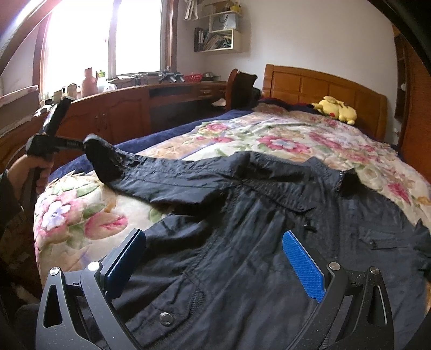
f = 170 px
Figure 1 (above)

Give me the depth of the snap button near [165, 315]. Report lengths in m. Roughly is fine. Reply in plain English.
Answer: Somewhere near 0.10 metres.
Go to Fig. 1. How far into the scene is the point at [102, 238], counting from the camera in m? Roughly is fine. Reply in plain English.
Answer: The depth is 0.16 metres.
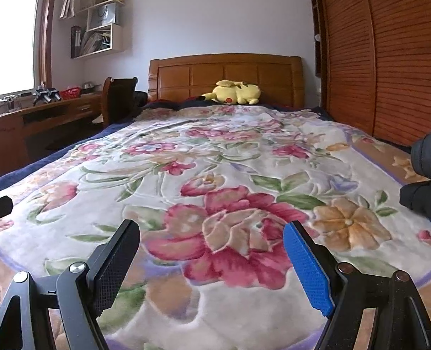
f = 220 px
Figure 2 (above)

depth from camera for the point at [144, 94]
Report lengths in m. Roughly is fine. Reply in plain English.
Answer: It's roughly 1.75 metres from the lens.
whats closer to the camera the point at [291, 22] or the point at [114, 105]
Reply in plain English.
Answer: The point at [114, 105], it seems.
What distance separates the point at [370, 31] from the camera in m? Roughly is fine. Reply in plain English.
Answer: 0.63 metres.
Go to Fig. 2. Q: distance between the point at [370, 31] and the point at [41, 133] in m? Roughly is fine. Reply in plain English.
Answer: Approximately 1.86 metres.
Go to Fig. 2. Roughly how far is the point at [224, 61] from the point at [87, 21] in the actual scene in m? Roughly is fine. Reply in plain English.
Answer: I'd say 1.45 metres.
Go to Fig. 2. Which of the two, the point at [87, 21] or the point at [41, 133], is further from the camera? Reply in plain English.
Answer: The point at [87, 21].
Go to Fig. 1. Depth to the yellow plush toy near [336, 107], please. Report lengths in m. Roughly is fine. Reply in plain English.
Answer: The camera is 1.08 metres from the yellow plush toy near [336, 107].
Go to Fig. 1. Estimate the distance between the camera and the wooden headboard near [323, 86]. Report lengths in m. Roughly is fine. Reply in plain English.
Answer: 1.20 metres.
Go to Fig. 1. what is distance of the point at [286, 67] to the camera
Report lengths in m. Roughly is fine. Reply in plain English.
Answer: About 1.30 metres.
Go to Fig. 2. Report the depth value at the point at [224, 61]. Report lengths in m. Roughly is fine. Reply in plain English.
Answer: Approximately 1.77 metres.
